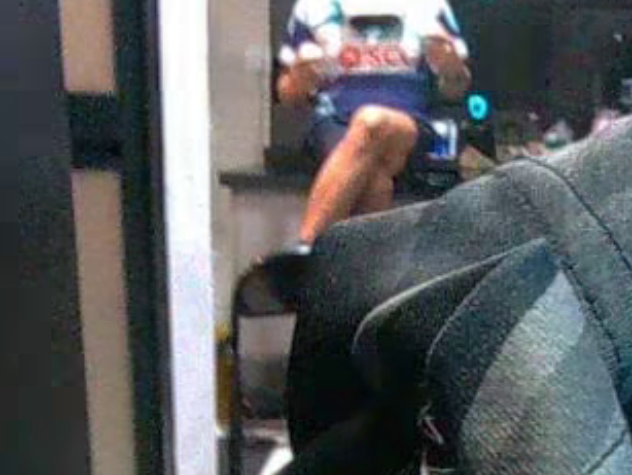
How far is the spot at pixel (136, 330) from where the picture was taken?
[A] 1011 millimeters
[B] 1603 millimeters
A
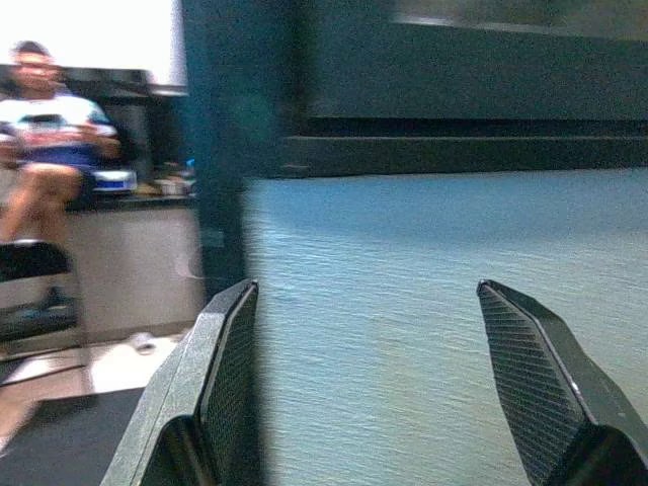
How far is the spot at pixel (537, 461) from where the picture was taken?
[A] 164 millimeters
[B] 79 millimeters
B
